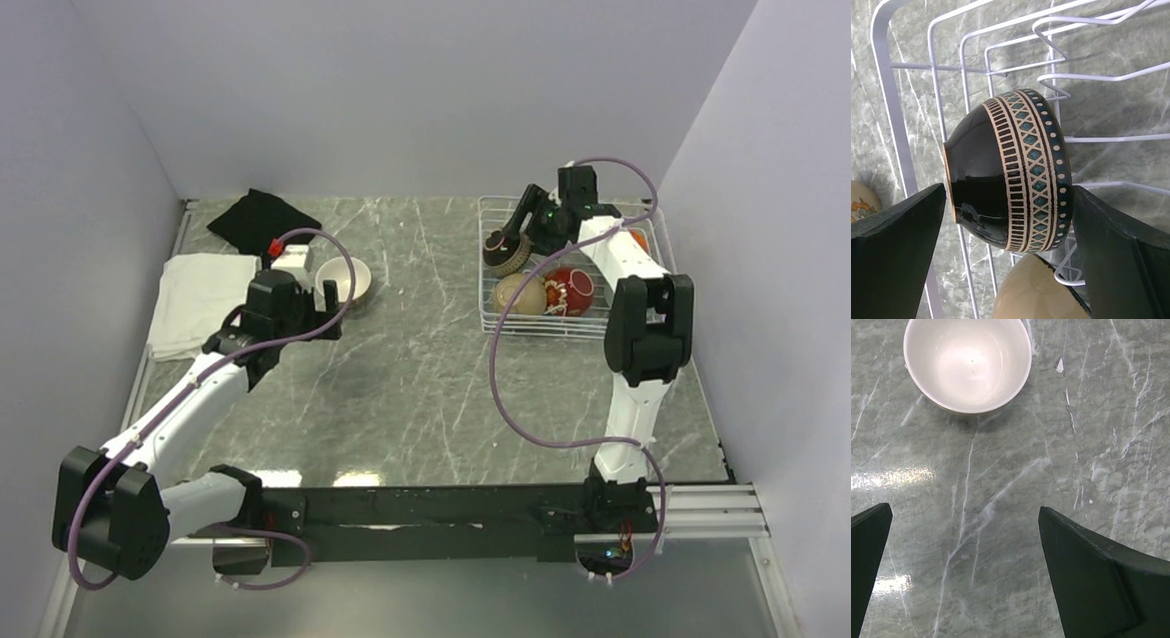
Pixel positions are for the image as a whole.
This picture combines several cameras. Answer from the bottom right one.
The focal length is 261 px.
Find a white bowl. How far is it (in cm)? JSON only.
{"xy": [967, 362], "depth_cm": 28.4}
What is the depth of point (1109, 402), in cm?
31.3
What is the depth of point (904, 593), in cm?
26.7
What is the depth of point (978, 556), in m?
0.280
